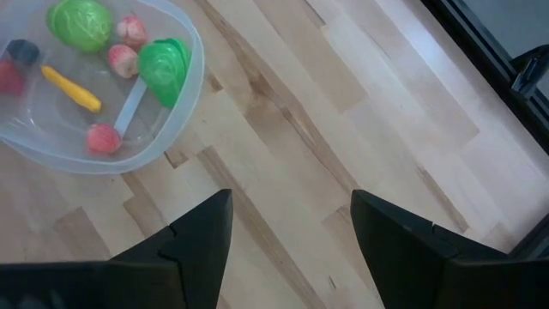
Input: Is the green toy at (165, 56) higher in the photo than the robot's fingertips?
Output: Yes.
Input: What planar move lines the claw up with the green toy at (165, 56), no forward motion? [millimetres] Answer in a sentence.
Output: The alignment correction needed for the green toy at (165, 56) in the gripper's own frame is 108 mm left and 51 mm up.
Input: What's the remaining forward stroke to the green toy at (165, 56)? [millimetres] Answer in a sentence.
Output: The remaining forward travel before the fingers are even with the green toy at (165, 56) is 169 mm.
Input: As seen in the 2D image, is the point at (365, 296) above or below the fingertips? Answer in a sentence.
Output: The point at (365, 296) appears below the fingertips in the 2D image.
